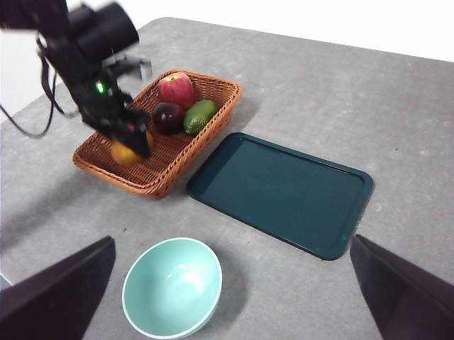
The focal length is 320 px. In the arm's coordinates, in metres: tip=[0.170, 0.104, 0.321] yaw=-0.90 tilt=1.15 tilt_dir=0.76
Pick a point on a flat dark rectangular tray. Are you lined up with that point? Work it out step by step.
Flat dark rectangular tray: at (280, 193)
Where the gripper would land if lowered straight down: below the image
Offset right in the image ≈ 0.023 m
Offset up in the image ≈ 0.260 m
Image right, in the arm's axes = (cos(yaw), sin(yaw)) = (cos(-0.90), sin(-0.90)) = (0.622, -0.783)
Image up, in the arm's axes = (-sin(yaw), cos(yaw)) = (0.783, 0.622)
Move = offset right * image right + offset up * image up = 0.023 * (0.622, -0.783) + 0.260 * (0.783, 0.622) = (0.218, 0.144) m
Target = tip + move = (0.170, 0.104) + (0.218, 0.144) = (0.388, 0.248) m
Length of the move = sqrt(0.218^2 + 0.144^2) = 0.261 m
Lined up (within 0.02 m)? 0.261 >= 0.02, so no
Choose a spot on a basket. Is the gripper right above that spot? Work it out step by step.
Basket: at (171, 173)
Where the gripper would land if lowered straight down: below the image
Offset right in the image ≈ -0.139 m
Offset up in the image ≈ 0.272 m
Image right, in the arm's axes = (cos(yaw), sin(yaw)) = (cos(-0.90), sin(-0.90)) = (0.622, -0.783)
Image up, in the arm's axes = (-sin(yaw), cos(yaw)) = (0.783, 0.622)
Move = offset right * image right + offset up * image up = -0.139 * (0.622, -0.783) + 0.272 * (0.783, 0.622) = (0.127, 0.278) m
Target = tip + move = (0.170, 0.104) + (0.127, 0.278) = (0.297, 0.382) m
Length of the move = sqrt(0.127^2 + 0.278^2) = 0.306 m
Lined up (within 0.02 m)? 0.306 >= 0.02, so no
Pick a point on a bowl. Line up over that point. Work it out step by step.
Bowl: at (172, 287)
Where the gripper would land if lowered straight down: below the image
Offset right in the image ≈ -0.135 m
Offset up in the image ≈ 0.120 m
Image right, in the arm's axes = (cos(yaw), sin(yaw)) = (cos(-0.90), sin(-0.90)) = (0.622, -0.783)
Image up, in the arm's axes = (-sin(yaw), cos(yaw)) = (0.783, 0.622)
Move = offset right * image right + offset up * image up = -0.135 * (0.622, -0.783) + 0.120 * (0.783, 0.622) = (0.010, 0.180) m
Target = tip + move = (0.170, 0.104) + (0.010, 0.180) = (0.180, 0.284) m
Length of the move = sqrt(0.010^2 + 0.180^2) = 0.180 m
Already lined up (within 0.02 m)? 0.180 >= 0.02, so no
